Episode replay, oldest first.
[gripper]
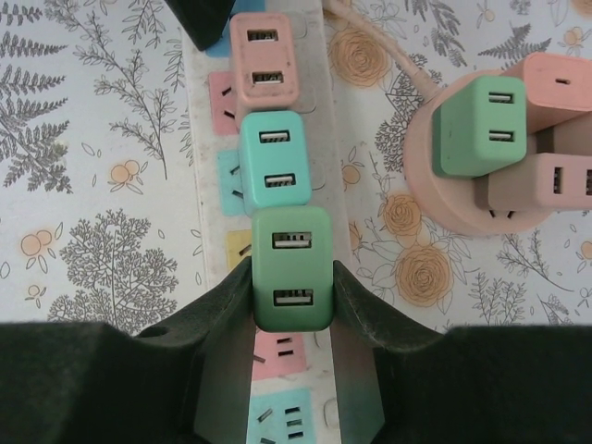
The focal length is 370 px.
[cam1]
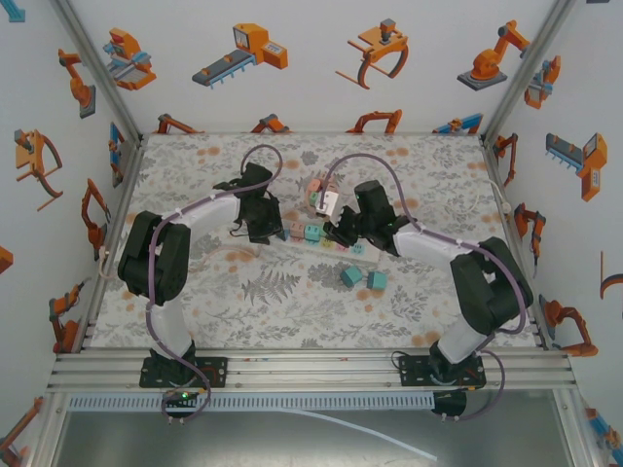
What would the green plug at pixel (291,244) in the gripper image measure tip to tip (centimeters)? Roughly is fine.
Approx. 4 cm.
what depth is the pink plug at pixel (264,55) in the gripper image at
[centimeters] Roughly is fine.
Approx. 15 cm.
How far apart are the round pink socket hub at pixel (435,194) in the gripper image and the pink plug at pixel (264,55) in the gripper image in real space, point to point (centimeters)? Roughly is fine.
Approx. 13 cm.
